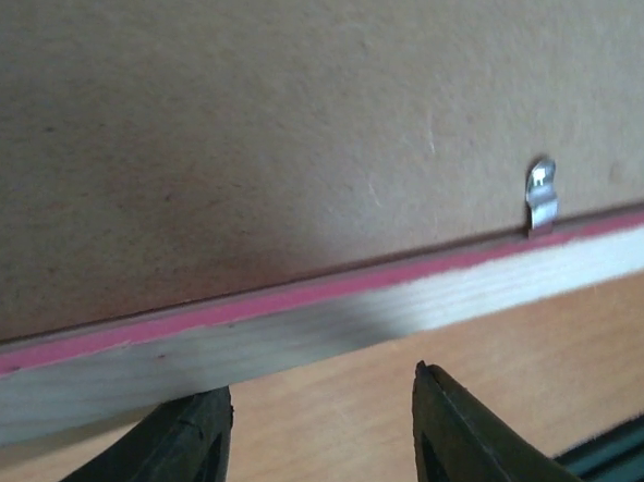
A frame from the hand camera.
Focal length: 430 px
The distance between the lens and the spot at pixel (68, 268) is 8 cm.
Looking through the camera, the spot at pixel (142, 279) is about 8 cm away.
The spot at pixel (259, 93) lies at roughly 8 cm from the camera.
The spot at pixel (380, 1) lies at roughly 8 cm from the camera.
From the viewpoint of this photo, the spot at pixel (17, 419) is 7 cm away.
